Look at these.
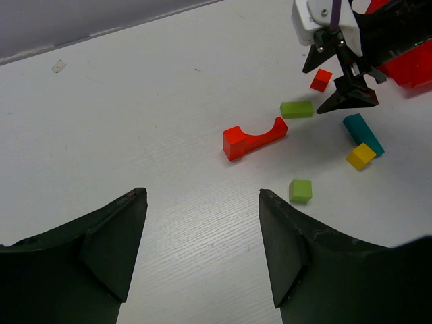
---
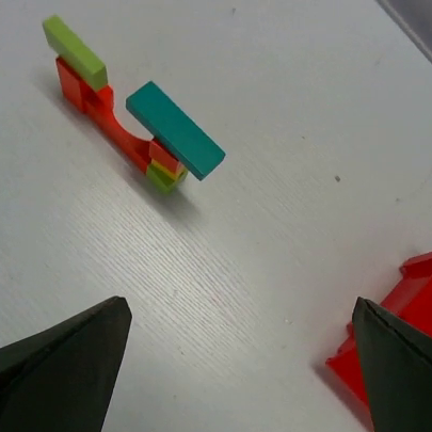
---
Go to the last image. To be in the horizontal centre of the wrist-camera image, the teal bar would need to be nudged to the right.
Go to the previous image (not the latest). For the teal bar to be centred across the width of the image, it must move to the left.
